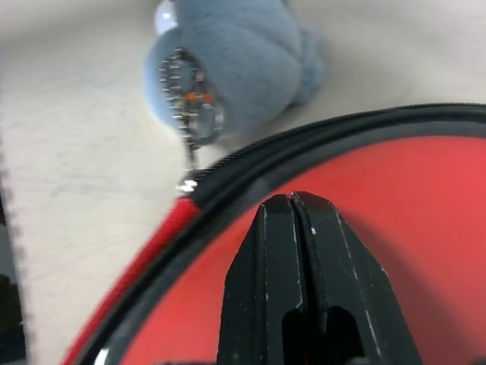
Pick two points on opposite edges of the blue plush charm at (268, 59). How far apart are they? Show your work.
Physical size ≈ 6.1 cm
Edge pixels: (176, 27), (322, 78)
Size in the image = √((322 - 176)² + (78 - 27)²) = 155 px
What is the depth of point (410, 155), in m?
0.111
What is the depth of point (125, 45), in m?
0.193
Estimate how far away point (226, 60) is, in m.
0.122
